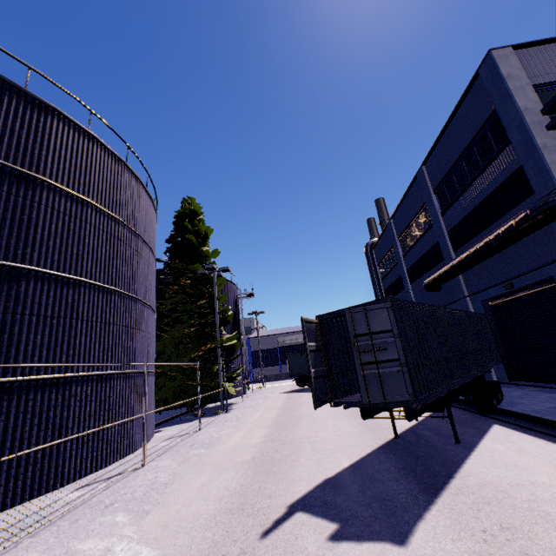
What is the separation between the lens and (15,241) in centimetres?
803

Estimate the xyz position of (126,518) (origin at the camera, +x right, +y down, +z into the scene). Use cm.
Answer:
(-301, 477, 552)

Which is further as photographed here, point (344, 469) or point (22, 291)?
point (22, 291)

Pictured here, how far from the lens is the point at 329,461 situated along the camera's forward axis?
735 centimetres

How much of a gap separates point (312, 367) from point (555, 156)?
1307cm

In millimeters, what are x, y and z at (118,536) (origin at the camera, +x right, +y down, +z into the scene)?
(-2784, 4514, 4855)

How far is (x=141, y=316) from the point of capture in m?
12.5

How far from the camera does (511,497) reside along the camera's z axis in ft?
15.3

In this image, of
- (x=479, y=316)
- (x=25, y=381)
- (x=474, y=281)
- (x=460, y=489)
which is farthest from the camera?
(x=474, y=281)

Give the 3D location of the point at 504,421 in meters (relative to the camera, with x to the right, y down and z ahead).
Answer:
(7.13, 4.53, 8.76)

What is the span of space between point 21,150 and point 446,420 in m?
16.8

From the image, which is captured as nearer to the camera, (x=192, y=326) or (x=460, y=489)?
(x=460, y=489)

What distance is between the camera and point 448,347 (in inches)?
332

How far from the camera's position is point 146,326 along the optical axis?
13008 mm

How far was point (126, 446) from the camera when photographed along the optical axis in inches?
400

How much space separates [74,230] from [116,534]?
8.85 meters

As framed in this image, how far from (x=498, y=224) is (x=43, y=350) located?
19.7 meters

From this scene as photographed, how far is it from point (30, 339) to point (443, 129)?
22.5m

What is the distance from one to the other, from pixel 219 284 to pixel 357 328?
59.7ft

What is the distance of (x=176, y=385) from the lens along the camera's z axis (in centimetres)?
1970

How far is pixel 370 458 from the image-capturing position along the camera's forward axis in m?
7.22

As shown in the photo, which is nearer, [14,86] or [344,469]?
[344,469]

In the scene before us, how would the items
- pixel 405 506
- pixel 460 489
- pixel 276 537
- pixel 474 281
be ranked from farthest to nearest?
pixel 474 281, pixel 460 489, pixel 405 506, pixel 276 537
